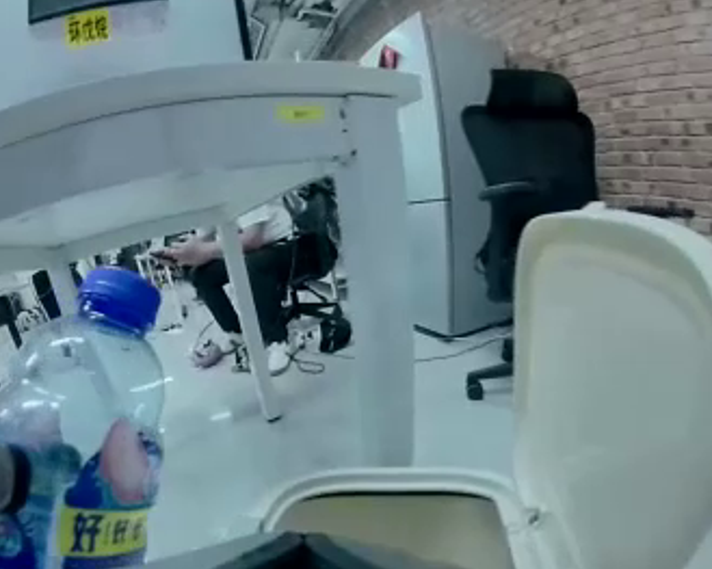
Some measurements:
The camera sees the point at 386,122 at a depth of 11.7 inches.
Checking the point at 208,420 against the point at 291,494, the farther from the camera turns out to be the point at 208,420.
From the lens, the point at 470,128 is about 45.9 inches away.
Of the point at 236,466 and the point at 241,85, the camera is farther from the point at 236,466.
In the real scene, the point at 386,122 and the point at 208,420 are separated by 46.7 inches, point to point.
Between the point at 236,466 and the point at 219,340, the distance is 43.2 inches.
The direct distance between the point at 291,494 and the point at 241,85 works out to 13.4 inches.
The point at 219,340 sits 71.0 inches from the camera.
